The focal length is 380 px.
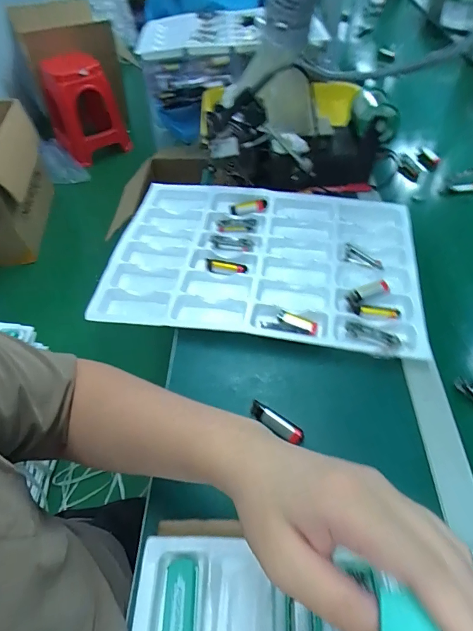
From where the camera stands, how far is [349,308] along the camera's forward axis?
1.767 ft

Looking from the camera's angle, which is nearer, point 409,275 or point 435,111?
point 409,275

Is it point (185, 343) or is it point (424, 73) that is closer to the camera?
point (185, 343)

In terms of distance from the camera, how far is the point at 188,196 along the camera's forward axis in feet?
2.36

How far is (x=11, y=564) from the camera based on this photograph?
0.760ft

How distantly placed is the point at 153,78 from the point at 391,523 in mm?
1223

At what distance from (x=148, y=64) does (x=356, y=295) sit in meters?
0.93

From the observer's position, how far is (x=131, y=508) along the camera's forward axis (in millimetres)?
553

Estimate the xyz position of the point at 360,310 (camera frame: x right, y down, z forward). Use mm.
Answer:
(172, -7, 528)

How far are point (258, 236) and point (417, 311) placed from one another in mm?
271

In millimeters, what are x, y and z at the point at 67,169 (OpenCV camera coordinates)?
(-1036, -896, 2347)

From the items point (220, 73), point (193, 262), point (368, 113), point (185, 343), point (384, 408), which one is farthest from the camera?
point (220, 73)

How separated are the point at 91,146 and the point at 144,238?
221.0cm

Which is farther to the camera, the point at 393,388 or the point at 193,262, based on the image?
the point at 193,262

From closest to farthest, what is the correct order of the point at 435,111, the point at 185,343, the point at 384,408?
1. the point at 384,408
2. the point at 185,343
3. the point at 435,111

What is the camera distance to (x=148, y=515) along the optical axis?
14.91 inches

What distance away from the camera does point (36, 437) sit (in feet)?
0.99

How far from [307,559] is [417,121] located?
159.6 cm

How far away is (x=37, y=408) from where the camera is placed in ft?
0.99

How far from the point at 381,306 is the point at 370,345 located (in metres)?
0.07

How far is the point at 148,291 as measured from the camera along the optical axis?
0.57 meters

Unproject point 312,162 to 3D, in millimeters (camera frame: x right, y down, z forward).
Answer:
(138, -279, 696)

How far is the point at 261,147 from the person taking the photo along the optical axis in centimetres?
69.0
